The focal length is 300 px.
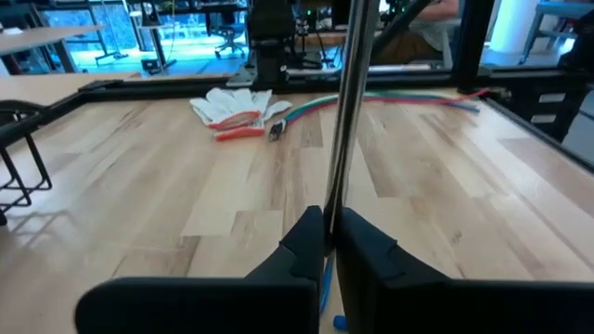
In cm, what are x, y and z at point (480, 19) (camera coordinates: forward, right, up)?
(50.0, 30.3, 25.4)

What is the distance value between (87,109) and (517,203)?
0.67 m

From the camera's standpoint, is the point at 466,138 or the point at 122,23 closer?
the point at 466,138

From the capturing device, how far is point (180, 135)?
43.1 cm

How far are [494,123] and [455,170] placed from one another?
0.16 meters

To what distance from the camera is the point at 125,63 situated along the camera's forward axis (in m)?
3.59

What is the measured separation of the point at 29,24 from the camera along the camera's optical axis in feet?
10.26

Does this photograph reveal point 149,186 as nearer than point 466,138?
Yes

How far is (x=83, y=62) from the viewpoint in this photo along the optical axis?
11.367 feet

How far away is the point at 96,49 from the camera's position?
141.57 inches

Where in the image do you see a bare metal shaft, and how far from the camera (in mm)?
(345, 110), 78 mm

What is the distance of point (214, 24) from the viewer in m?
3.65

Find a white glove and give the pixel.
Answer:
(232,106)

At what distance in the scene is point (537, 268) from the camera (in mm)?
213

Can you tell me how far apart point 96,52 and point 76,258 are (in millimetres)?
4318

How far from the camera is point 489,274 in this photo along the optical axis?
0.21 meters

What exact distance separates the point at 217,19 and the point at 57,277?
398.6cm

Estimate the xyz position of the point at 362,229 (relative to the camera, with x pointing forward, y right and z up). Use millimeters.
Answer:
(84, 17, -17)

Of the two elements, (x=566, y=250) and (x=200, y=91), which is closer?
(x=566, y=250)
